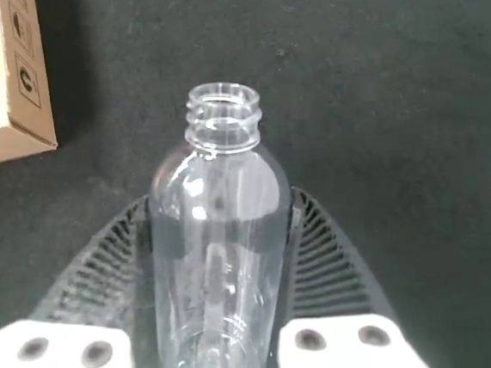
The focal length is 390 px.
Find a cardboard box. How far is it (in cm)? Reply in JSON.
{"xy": [5, 113], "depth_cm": 17.7}
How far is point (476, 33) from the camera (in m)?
0.236
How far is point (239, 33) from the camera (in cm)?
24.1
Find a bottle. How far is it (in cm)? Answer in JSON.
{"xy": [221, 196], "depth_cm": 11.2}
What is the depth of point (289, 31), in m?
0.240
